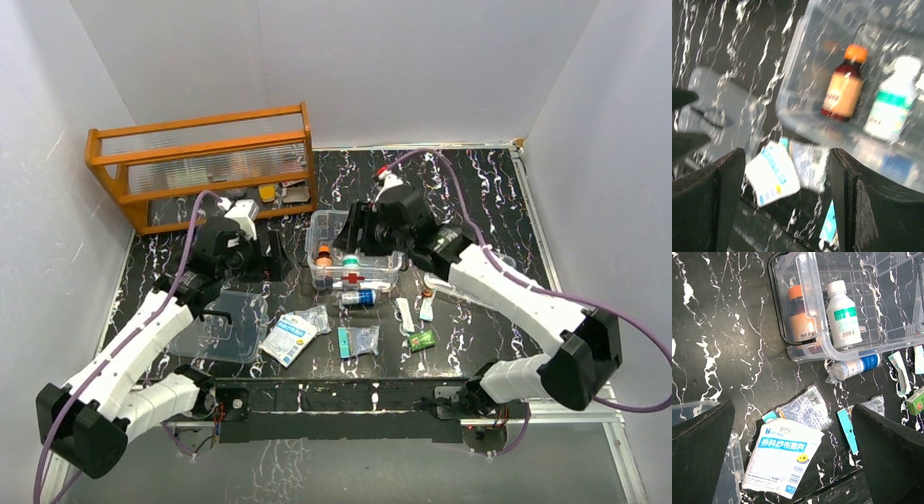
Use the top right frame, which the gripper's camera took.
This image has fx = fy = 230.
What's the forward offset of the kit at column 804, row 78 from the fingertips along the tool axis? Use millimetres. 135 mm
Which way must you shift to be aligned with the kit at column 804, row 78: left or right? Right
